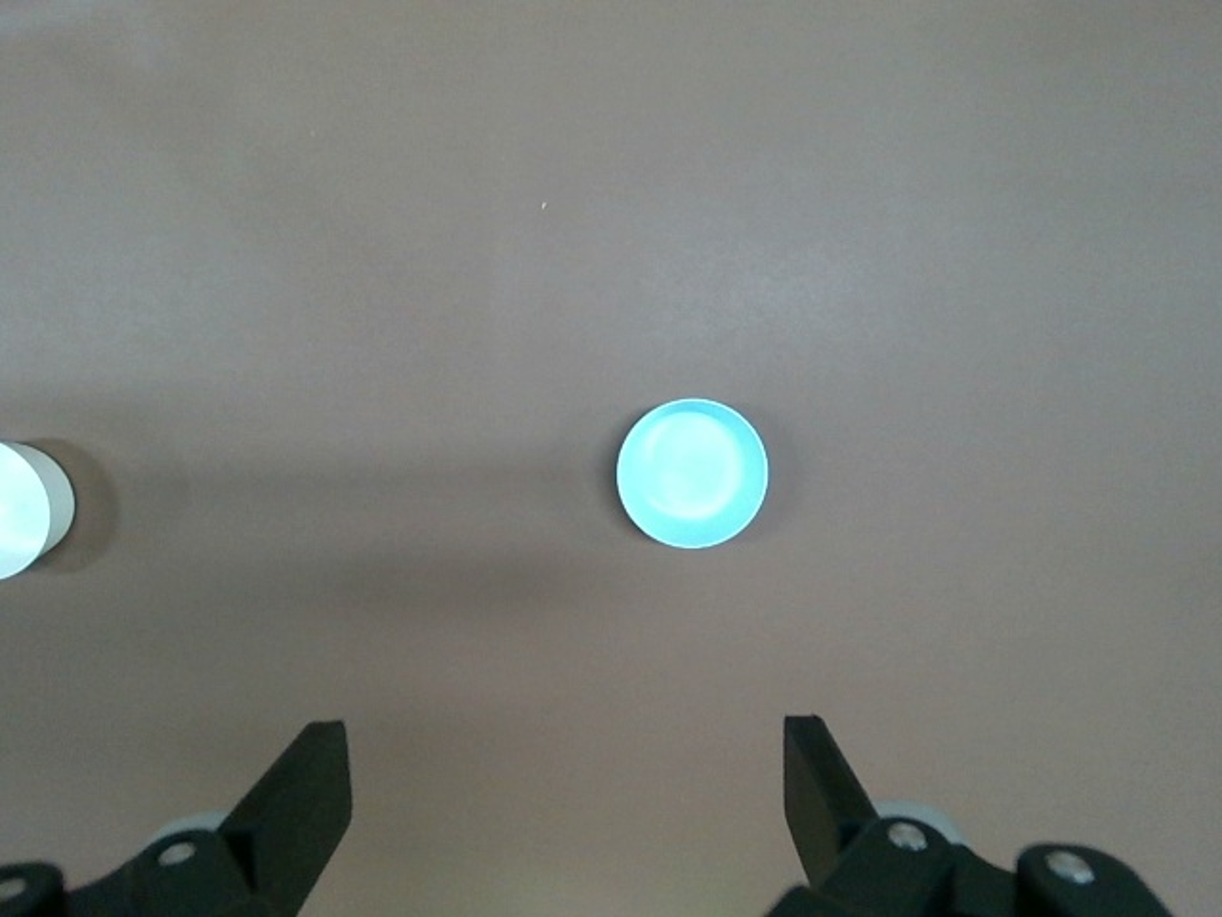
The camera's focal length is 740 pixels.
Set the gripper width for the blue bowl located at (692, 472): how wide is it? No need to be exact. Spell it out.

Twelve centimetres

I'm wondering how far the white bowl located at (23, 505) is from the blue bowl located at (692, 472). No need to be exact. Spell it out.

Fifty-five centimetres

